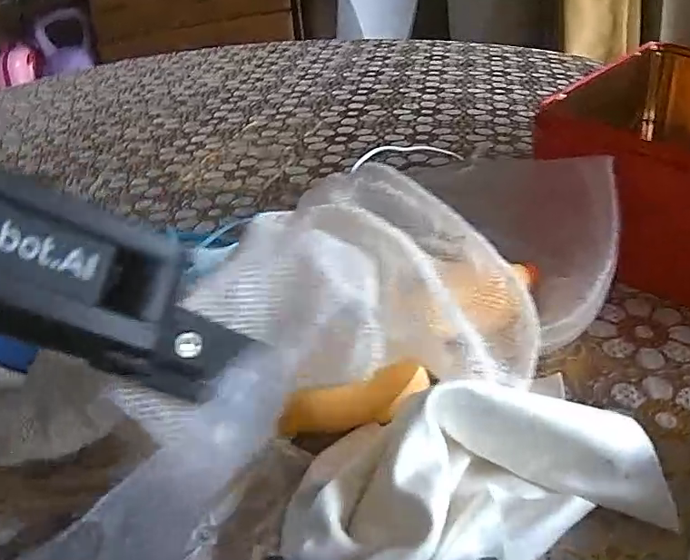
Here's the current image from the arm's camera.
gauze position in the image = (327, 287)
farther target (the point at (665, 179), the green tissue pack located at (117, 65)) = no green tissue pack visible
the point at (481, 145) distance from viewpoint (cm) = 41.1
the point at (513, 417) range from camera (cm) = 17.6
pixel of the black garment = no black garment visible
